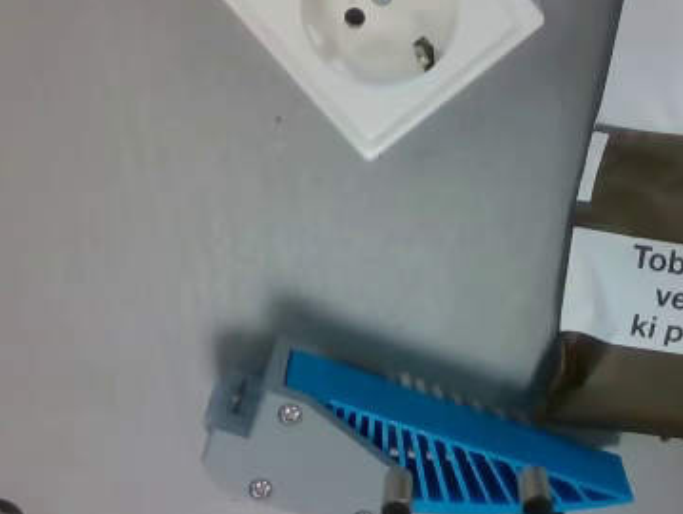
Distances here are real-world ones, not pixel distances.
Input: Please compute the straight-line distance between point (x=257, y=471) and point (x=143, y=393). Reply in plain English.
Output: Somewhere around 6.1 cm.
Input: the depth at point (x=143, y=393)? Reply in plain English.
Output: Roughly 40.6 cm from the viewpoint.
Input: Measure the straight-line distance from point (x=86, y=478) to point (x=478, y=482). Reply in plain English.
Output: 14.4 cm
Input: How far away from the viewer does point (x=478, y=482) sit? Reply in plain English.
Output: It's roughly 37.5 cm from the lens.
Input: is the camera less than 70 cm away from point (x=632, y=372)
Output: yep
